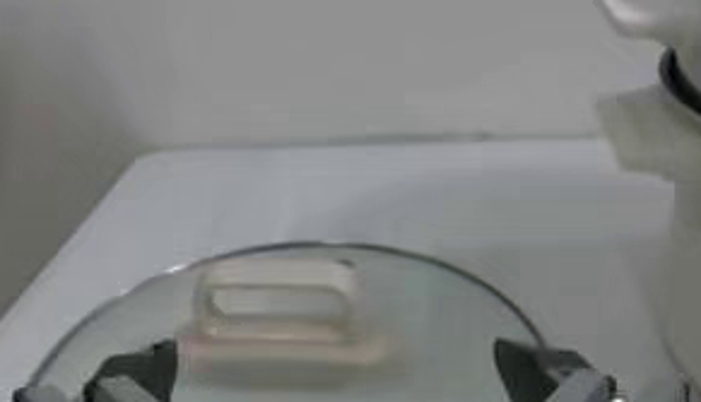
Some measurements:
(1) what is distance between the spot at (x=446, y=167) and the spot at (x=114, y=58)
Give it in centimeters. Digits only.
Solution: 31.8
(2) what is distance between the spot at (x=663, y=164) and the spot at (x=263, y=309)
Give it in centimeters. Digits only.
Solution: 20.3
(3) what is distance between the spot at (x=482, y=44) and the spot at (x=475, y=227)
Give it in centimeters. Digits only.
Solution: 18.7
